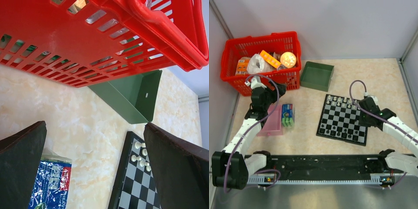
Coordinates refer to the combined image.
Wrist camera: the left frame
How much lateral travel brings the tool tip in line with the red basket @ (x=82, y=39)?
1.3 cm to the left.
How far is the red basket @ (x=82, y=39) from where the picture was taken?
18.2 cm.
